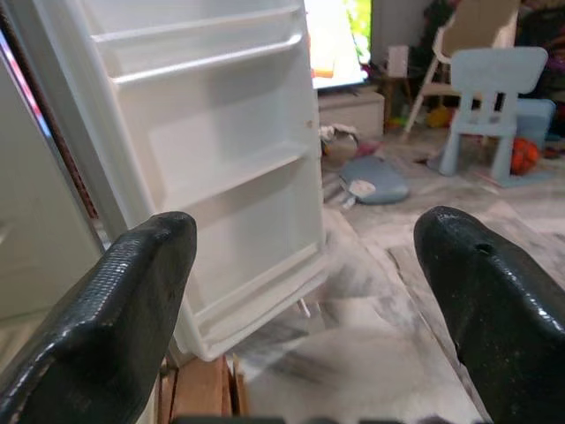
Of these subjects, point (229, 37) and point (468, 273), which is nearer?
point (468, 273)

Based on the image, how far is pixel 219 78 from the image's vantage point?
60.9cm

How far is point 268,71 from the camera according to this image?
0.67m

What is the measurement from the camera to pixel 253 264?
0.84m

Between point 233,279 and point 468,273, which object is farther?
point 233,279

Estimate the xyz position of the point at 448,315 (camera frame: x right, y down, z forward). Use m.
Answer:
(0.039, 0.025, 0.086)

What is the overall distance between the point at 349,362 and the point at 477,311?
1.03 meters

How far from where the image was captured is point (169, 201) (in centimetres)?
60.9

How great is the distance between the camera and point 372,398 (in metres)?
0.92

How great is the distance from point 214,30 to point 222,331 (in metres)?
0.56

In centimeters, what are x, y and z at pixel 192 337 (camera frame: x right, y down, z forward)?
(-18.6, 25.0, 71.3)

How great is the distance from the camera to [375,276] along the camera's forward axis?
130.1 cm

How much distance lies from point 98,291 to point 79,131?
0.55 m

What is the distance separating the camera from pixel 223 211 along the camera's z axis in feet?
2.41

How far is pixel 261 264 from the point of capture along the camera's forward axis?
2.796 ft

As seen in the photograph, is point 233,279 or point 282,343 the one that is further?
point 282,343

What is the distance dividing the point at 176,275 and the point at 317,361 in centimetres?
102.8

